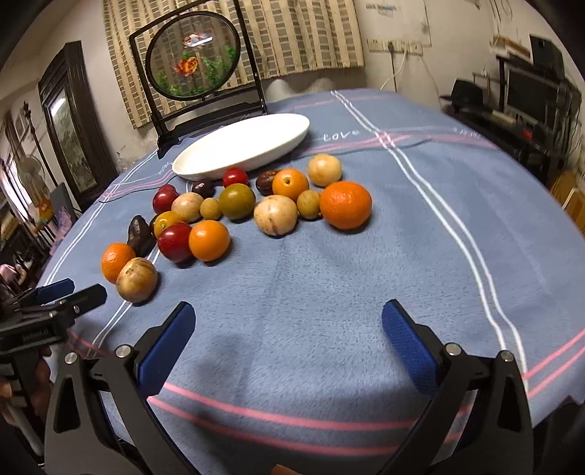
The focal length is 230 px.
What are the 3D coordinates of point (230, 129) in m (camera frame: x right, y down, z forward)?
(-0.132, -0.243, 0.448)

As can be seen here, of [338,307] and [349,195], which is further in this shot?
[349,195]

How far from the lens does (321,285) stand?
0.15 m

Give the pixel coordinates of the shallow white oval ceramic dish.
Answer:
(219, 160)

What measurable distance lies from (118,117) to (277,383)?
1.82 meters

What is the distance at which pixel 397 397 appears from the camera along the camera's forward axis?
81 mm

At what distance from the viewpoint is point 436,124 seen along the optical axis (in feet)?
1.06

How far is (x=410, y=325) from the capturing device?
79mm

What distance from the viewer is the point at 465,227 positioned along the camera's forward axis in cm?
15.3

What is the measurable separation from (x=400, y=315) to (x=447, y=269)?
0.08 metres

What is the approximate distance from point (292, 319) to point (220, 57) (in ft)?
2.23

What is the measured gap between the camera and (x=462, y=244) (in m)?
0.14

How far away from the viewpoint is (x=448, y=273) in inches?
5.11

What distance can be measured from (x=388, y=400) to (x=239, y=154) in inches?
15.41

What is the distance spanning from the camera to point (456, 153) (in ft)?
0.79

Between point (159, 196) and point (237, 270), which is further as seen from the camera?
point (159, 196)

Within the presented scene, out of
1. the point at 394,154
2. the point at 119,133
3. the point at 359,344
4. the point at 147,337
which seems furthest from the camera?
the point at 119,133

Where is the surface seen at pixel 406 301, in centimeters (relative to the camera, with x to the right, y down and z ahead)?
(7.3, 4.0, 12.4)
